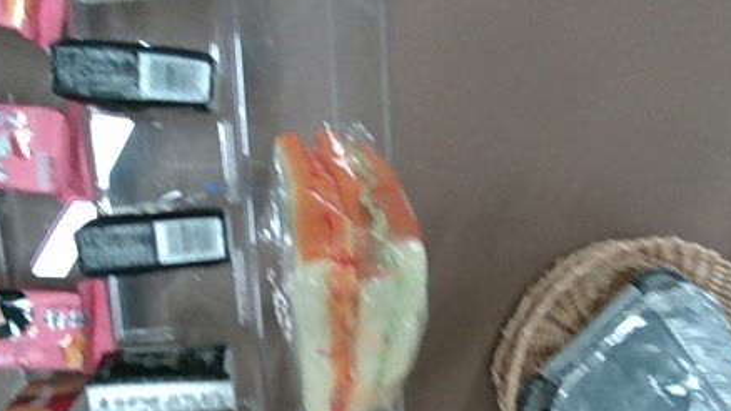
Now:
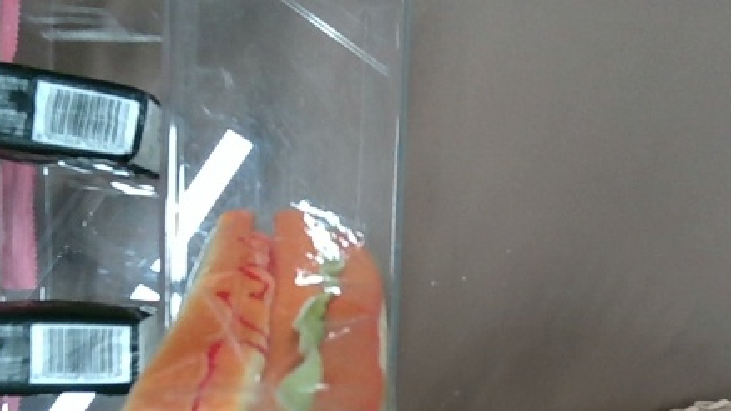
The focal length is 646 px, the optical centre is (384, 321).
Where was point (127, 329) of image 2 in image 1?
[218, 221]
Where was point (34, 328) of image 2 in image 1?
[156, 225]
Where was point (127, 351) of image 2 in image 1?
[220, 235]
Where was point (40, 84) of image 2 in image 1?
[141, 56]
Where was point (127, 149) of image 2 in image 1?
[205, 97]
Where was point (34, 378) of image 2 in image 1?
[162, 259]
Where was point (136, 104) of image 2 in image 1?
[207, 65]
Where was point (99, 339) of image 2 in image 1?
[200, 229]
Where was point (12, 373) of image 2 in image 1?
[147, 257]
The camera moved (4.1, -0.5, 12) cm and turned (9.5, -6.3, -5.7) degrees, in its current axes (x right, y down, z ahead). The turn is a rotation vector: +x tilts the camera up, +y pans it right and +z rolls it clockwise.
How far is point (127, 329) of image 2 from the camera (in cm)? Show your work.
In image 1: (218, 221)
Lens distortion: small
Corrected for the turn = (218, 221) rotated by (-9.5, 6.3, 5.7) degrees = (299, 318)
Parallax in x = 299 - 127 = 172 px
Pixels from centre = 299 - 384 = -85 px
Depth = (focal length * move right - pixels from centre * move ahead) / parallax = (646 * 4.1 - (-85) * 12) / 172 = (2648.6 - (-1020)) / 172 = 3668.6 / 172 = 21.3 cm
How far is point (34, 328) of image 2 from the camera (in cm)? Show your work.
In image 1: (156, 225)
Lens distortion: small
Corrected for the turn = (156, 225) rotated by (-9.5, 6.3, 5.7) degrees = (240, 316)
Parallax in x = 240 - 34 = 206 px
Pixels from centre = 240 - 384 = -144 px
Depth = (focal length * move right - pixels from centre * move ahead) / parallax = (646 * 4.1 - (-144) * 12) / 206 = (2648.6 - (-1728)) / 206 = 4376.6 / 206 = 21.2 cm
